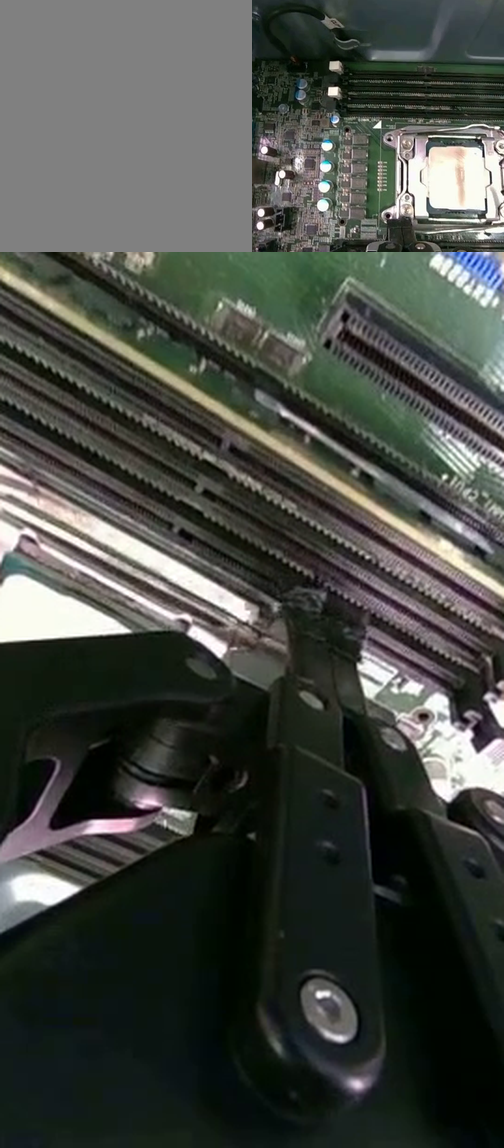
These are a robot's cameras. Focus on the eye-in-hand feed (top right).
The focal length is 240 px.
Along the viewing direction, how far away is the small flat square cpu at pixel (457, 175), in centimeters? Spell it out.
seventeen centimetres
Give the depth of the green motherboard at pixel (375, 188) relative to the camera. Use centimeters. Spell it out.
seventeen centimetres
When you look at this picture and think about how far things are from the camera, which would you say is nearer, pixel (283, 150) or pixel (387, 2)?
pixel (387, 2)
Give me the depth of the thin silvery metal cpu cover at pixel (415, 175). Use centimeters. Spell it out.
seventeen centimetres
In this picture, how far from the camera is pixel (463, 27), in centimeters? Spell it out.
sixteen centimetres
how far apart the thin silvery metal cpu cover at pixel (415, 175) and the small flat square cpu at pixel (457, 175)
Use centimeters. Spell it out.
three centimetres
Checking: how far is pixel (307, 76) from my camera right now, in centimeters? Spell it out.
nineteen centimetres
